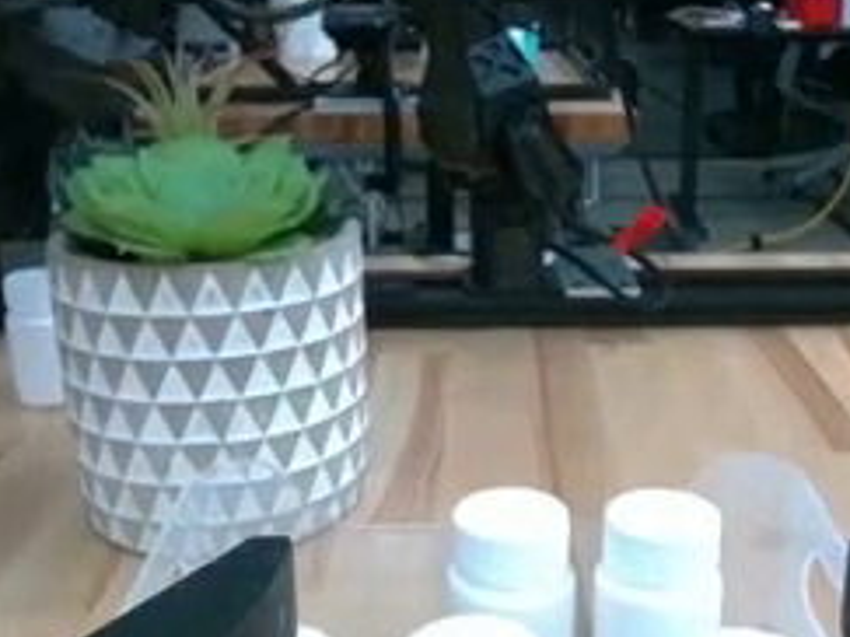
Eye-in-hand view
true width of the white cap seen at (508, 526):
3.5 centimeters
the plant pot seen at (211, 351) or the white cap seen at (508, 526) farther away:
the plant pot
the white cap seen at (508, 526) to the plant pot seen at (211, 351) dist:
15.8 centimeters
